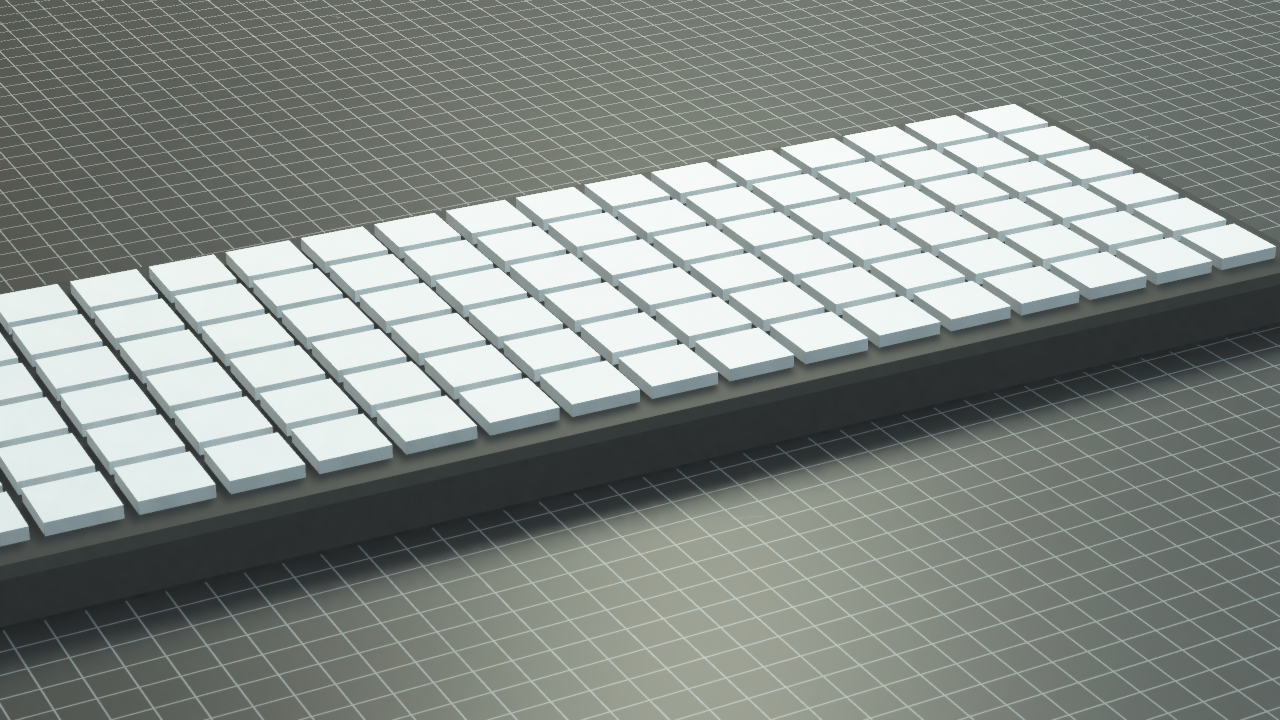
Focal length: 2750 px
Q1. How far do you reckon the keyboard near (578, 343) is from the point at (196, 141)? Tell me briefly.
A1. It's about 203 mm.

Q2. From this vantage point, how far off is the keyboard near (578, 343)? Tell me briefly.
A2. Close to 608 mm.

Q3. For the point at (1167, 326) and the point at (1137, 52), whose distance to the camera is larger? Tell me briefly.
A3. The more distant is the point at (1137, 52).

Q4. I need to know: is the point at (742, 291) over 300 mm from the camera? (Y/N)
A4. Y

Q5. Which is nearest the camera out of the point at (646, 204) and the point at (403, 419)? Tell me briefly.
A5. The point at (403, 419) is closer to the camera.

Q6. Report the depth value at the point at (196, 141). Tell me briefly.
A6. Estimated at 768 mm.

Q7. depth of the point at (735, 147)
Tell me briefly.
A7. Close to 764 mm.

